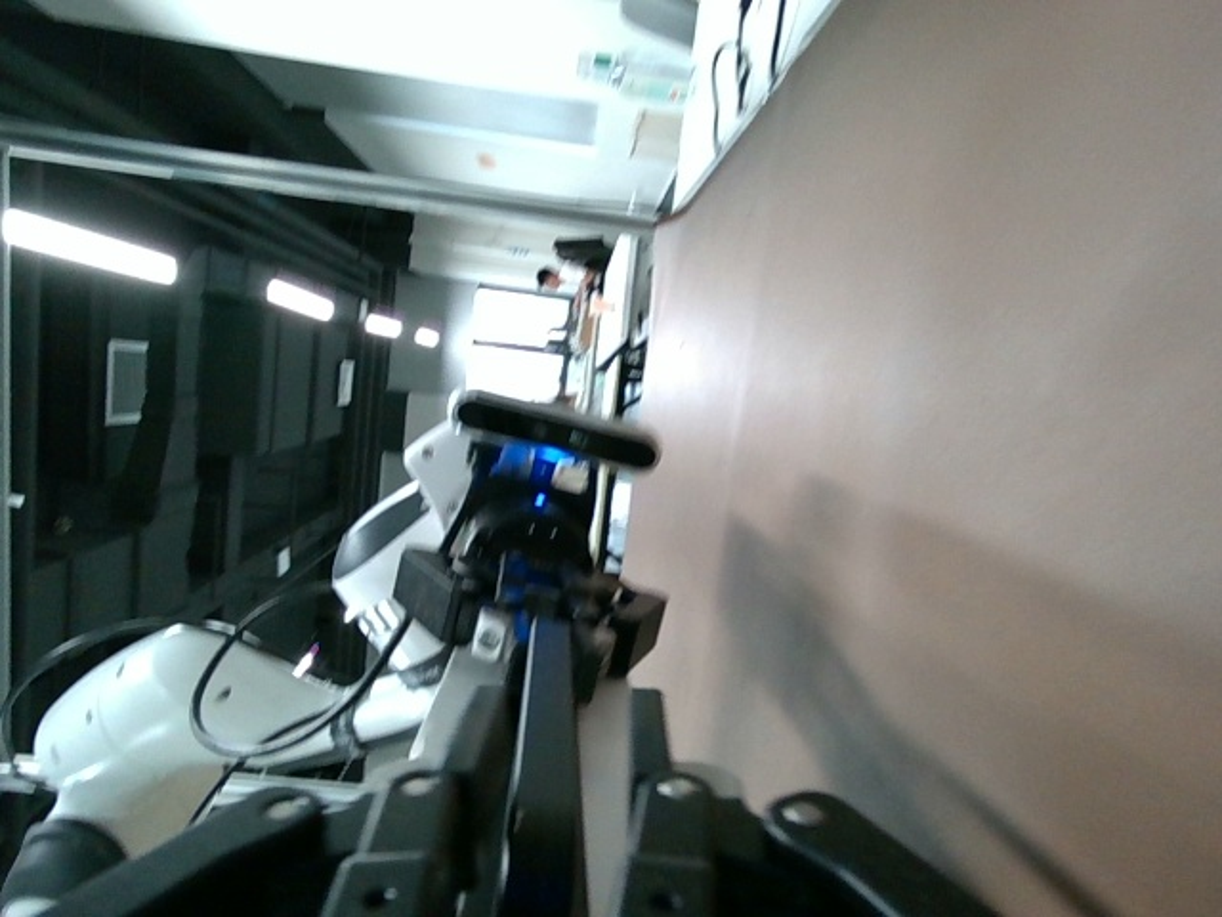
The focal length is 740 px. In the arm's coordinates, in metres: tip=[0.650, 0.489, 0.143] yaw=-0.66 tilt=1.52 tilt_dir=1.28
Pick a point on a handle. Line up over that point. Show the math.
Handle: pixel (548, 736)
Where the gripper would land: (1165, 777)
Error right in the picture ≈ 0.016 m (as if seen from straight overhead; perspective puts the point's pixel left of the landing spot)
Error up in the picture ≈ -0.016 m (as if seen from straight overhead; perspective puts the point's pixel above the landing spot)
Picture right, in the arm's axes = (cos(yaw), sin(yaw)) = (cos(-0.66), sin(-0.66)) = (0.790, -0.613)
Picture up, in the arm's axes = (-sin(yaw), cos(yaw)) = (0.613, 0.790)
Move = error right × picture right + error up × picture up = 0.016 × (0.790, -0.613) + (-0.016) × (0.613, 0.790) = (0.003, -0.022) m
New position = tip + move = (0.650, 0.489) + (0.003, -0.022) = (0.653, 0.467) m
Length of the move = √(0.003² + (-0.022)²) = 0.022 m
Already lined up (within 0.02 m)? 0.022 ≥ 0.02, so no
